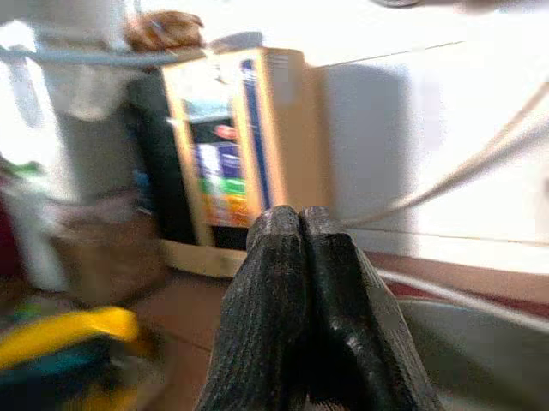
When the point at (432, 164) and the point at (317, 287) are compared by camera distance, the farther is the point at (432, 164).
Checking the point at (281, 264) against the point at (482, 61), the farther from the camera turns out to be the point at (482, 61).
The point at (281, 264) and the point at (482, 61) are 43.0 centimeters apart.
